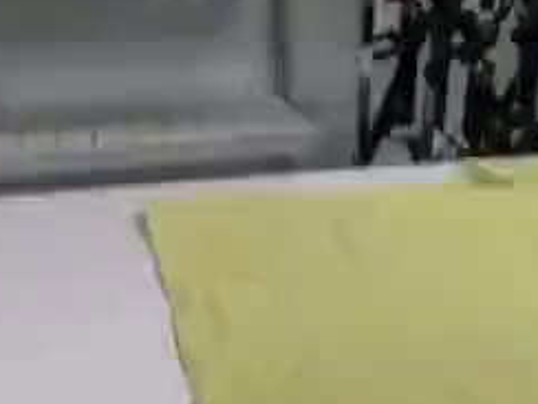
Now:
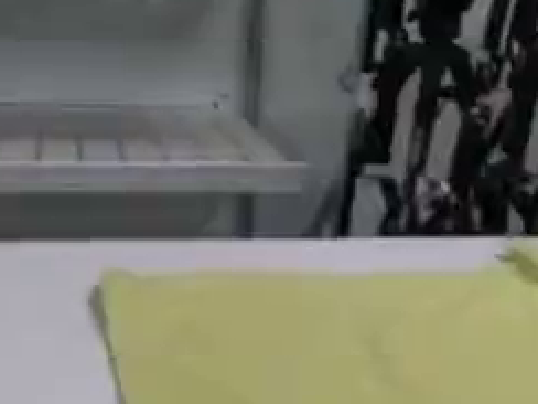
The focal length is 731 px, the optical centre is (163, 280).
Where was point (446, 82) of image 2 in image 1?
[456, 43]
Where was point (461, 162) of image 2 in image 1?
[470, 114]
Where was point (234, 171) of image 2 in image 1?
[269, 138]
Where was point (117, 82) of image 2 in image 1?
[161, 74]
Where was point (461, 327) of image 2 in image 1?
[420, 218]
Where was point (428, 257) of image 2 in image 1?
[407, 177]
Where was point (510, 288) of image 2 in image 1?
[468, 192]
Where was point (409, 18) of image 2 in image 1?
out of view
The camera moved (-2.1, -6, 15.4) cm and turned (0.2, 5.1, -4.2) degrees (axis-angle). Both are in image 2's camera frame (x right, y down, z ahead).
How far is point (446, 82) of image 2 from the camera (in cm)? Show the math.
Same point in image 1: (456, 43)
Lens distortion: small
Without the rotation = (456, 43) rotated by (-0.2, -5.1, 4.2) degrees = (398, 72)
Shift in x = 398 - 446 = -48 px
Pixels from centre = 398 - 163 = 235 px
Depth = (focal length * move right - pixels from centre * move ahead) / shift = (731 * (-2.1) - 235 * 15.4) / (-48) = (-1535.1 - 3619) / (-48) = -5154.1 / (-48) = 107.4 cm
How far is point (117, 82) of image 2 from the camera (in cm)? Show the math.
Same point in image 1: (161, 74)
Lens distortion: small
Without the rotation = (161, 74) rotated by (-0.2, -5.1, 4.2) degrees = (111, 74)
Shift in y = 74 - 82 = -8 px, too small to triangulate
Depth by eye: about 127.2 cm
